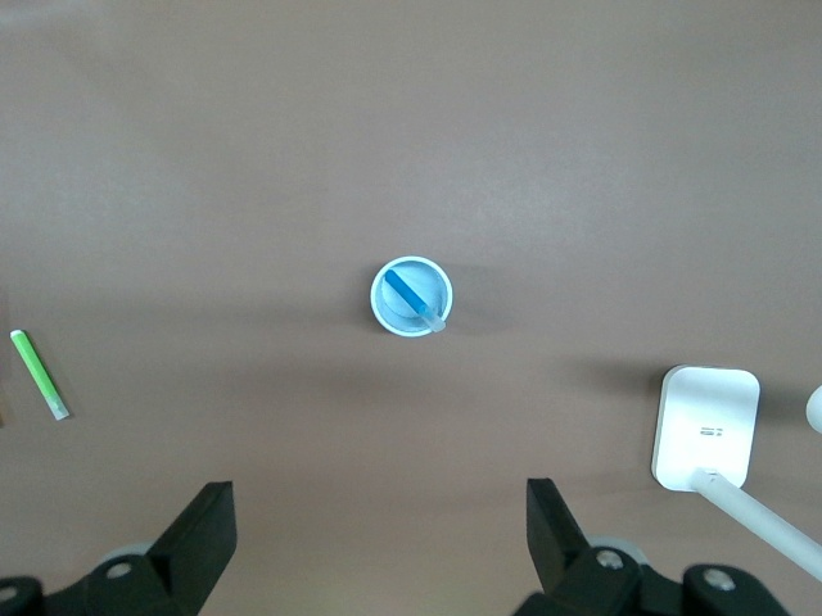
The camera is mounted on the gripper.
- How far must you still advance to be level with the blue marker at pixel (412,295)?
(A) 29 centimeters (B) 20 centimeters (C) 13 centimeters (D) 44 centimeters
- (D) 44 centimeters
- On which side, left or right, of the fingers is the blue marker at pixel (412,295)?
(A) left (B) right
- (B) right
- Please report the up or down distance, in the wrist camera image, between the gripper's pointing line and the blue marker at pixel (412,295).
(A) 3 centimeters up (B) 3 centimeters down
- (A) 3 centimeters up
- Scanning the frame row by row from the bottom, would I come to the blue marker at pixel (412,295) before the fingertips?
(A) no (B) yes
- (A) no
